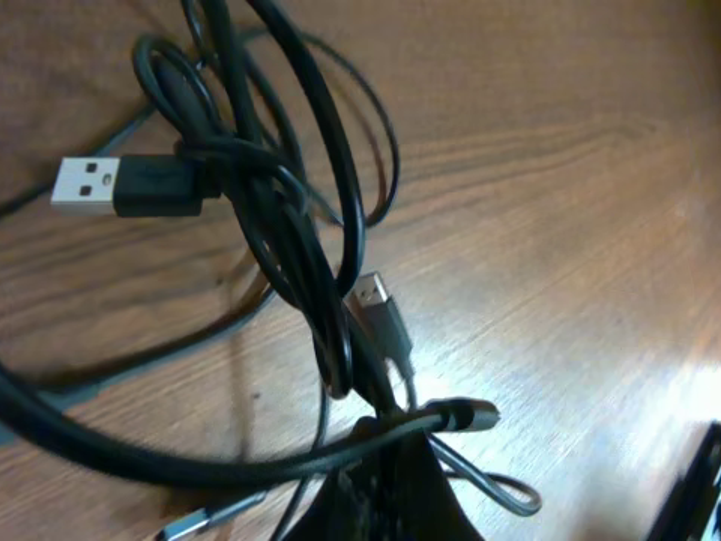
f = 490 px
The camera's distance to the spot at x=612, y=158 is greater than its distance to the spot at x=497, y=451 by 11 centimetres.
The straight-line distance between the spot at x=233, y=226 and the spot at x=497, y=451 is 19 centimetres.
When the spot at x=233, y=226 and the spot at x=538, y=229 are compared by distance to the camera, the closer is the spot at x=233, y=226.
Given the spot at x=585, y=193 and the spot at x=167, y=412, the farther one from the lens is the spot at x=585, y=193.
